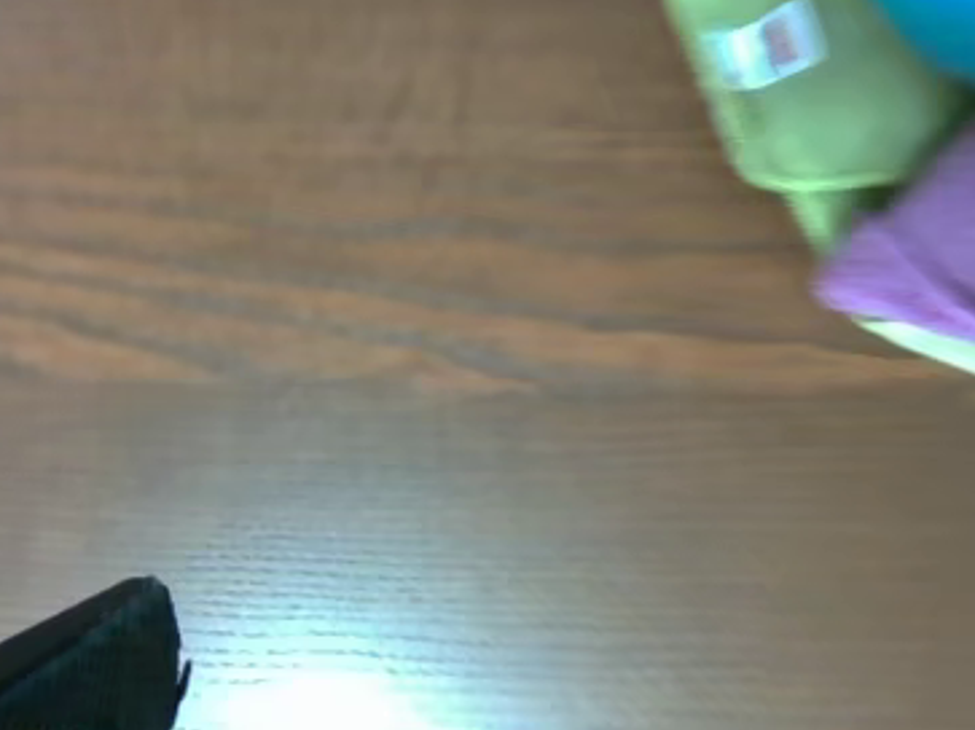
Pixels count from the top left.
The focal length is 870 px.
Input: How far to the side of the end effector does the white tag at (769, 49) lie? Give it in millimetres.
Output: Right 56 millimetres
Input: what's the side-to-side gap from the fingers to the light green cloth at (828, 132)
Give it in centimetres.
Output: Right 7.5 centimetres
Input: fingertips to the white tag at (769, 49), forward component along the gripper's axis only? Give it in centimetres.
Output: ~21.3 centimetres
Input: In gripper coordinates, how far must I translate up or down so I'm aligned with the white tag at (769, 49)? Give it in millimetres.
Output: Up 42 millimetres
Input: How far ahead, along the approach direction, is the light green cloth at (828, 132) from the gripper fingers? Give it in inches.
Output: ~8.0 inches
